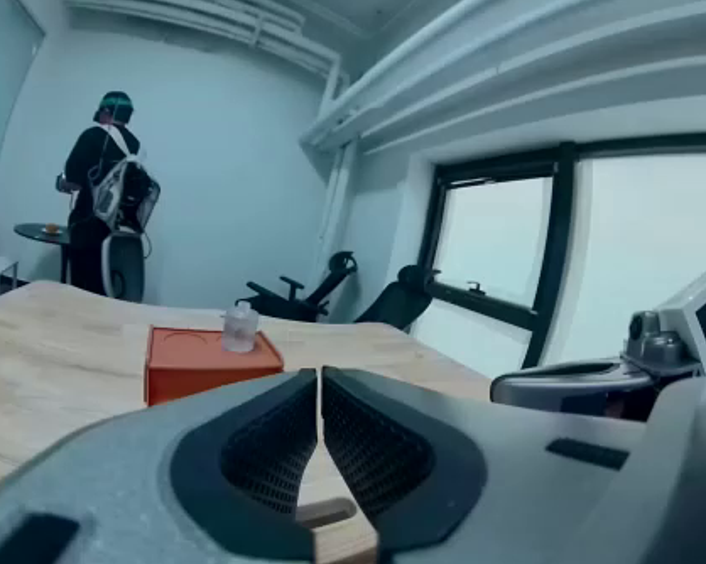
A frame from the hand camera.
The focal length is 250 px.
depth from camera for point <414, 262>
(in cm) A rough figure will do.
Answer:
Around 183 cm.
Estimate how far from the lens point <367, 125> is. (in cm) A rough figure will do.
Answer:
Around 173 cm.
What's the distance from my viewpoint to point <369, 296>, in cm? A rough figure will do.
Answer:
Around 186 cm.
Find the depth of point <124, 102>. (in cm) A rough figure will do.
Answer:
Around 87 cm.
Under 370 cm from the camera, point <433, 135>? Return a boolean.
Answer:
True
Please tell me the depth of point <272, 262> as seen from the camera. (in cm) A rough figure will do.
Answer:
Around 235 cm.
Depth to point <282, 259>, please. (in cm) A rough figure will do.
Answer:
Around 239 cm.
